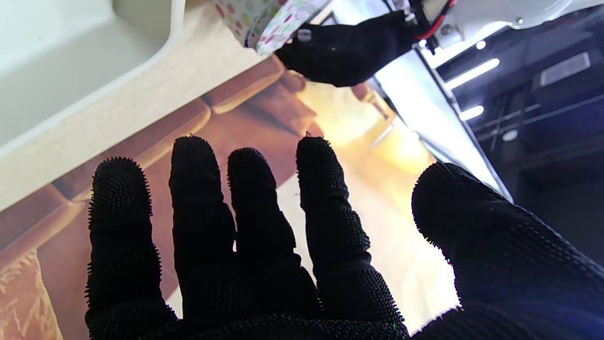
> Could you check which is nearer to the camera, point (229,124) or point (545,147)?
Of point (229,124) and point (545,147), the camera is closer to point (229,124).
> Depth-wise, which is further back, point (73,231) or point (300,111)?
For point (73,231) versus point (300,111), the deeper object is point (300,111).
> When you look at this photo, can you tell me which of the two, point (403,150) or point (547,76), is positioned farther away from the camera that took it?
When point (403,150) and point (547,76) are compared by camera distance, the farther is point (547,76).
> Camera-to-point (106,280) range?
In camera coordinates, point (106,280) has a depth of 8.7 cm.
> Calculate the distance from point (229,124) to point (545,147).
The actual distance between point (229,124) and point (545,147) is close to 318.8 cm.
